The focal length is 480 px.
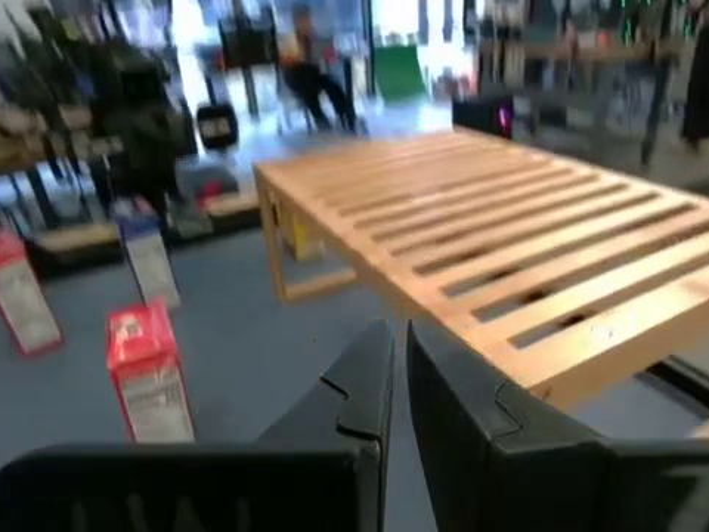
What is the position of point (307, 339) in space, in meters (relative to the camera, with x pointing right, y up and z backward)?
(-0.045, -0.071, -0.466)

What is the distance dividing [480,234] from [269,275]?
0.325 meters

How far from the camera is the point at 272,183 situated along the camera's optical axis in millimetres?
411

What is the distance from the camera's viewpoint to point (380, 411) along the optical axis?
0.214ft

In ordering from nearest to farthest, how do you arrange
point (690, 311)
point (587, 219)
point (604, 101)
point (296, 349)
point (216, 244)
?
1. point (690, 311)
2. point (587, 219)
3. point (296, 349)
4. point (216, 244)
5. point (604, 101)

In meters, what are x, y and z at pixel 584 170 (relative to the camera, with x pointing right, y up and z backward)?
(0.193, 0.080, -0.395)

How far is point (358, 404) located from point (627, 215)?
31.5cm

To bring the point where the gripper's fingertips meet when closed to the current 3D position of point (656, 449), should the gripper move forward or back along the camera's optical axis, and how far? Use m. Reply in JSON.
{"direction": "back", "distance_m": 0.073}

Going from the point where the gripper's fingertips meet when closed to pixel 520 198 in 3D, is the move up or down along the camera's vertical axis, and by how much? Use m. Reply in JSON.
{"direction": "up", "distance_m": 0.067}

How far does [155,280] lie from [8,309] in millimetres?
131

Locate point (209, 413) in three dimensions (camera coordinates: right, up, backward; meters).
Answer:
(-0.117, -0.118, -0.386)

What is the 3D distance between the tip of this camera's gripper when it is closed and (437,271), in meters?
0.168

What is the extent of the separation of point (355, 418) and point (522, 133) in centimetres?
414.5

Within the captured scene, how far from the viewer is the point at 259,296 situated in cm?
52.8

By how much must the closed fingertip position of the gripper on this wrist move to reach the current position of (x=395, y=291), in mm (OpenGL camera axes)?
(9, 4, -143)

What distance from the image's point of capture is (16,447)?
35.7 cm

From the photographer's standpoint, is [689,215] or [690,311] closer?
[690,311]

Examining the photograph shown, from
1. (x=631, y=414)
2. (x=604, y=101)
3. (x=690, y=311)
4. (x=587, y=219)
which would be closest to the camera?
(x=690, y=311)

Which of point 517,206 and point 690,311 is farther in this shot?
point 517,206

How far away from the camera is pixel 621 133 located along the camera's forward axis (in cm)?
360.6

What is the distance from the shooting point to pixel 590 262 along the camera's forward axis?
26.3 cm

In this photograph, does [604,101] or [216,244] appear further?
[604,101]

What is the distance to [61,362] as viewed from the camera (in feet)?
1.429

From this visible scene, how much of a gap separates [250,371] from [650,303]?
0.318 m

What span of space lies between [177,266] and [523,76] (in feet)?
12.425

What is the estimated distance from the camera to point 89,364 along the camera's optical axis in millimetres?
434

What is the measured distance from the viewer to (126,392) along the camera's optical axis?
29.0 centimetres
